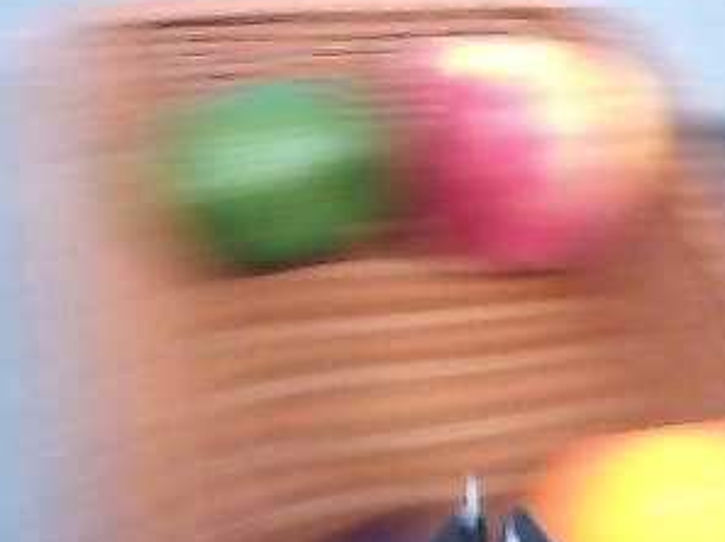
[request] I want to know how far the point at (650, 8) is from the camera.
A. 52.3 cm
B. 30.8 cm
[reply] A
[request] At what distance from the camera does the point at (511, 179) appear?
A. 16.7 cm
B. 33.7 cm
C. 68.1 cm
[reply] B
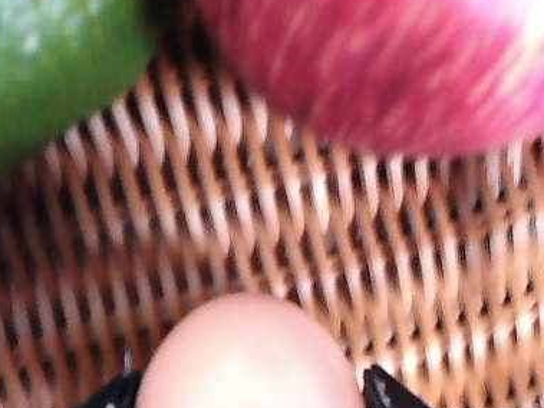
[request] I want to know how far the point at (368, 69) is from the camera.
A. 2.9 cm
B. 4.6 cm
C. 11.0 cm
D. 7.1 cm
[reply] D
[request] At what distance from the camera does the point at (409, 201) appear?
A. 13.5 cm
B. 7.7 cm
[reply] A
